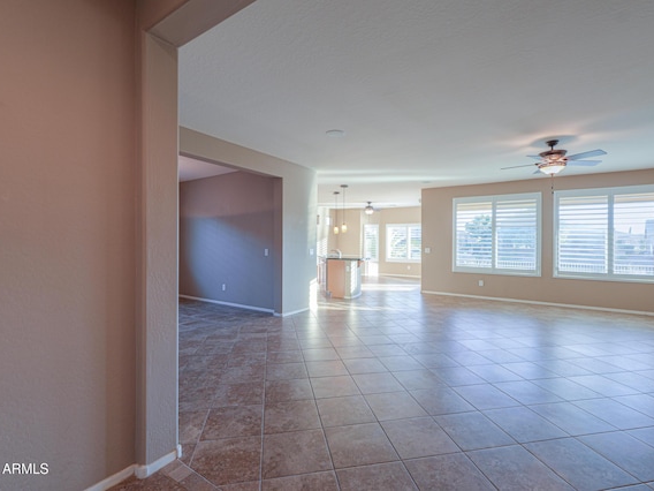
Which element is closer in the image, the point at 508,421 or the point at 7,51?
the point at 7,51

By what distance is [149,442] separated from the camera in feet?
5.59

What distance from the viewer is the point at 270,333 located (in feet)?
14.3

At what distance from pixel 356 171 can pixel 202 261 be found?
3.87m

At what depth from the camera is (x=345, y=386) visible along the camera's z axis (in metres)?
2.78

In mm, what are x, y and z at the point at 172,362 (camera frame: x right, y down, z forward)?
(-905, 686, 1790)

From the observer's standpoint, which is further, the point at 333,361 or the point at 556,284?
the point at 556,284

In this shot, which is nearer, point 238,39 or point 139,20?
point 139,20

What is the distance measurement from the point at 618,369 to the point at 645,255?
3719mm

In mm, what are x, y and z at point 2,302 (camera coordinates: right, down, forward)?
(-1369, 241, 1312)

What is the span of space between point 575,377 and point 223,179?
20.6 feet

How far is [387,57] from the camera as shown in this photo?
214cm

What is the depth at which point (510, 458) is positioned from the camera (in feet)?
5.98

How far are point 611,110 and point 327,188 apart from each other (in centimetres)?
585

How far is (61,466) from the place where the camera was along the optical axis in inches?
57.5

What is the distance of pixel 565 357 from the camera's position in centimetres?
341

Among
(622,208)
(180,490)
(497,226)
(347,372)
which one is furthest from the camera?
(497,226)

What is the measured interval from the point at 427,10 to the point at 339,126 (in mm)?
1830

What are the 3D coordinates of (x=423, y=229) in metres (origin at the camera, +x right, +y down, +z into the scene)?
(2.55, -0.41, 7.84)

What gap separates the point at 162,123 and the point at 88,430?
1.65 m

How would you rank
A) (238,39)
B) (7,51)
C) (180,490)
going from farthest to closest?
(238,39)
(180,490)
(7,51)

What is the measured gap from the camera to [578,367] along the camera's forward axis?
3.16 meters

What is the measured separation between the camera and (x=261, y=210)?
5.67 m
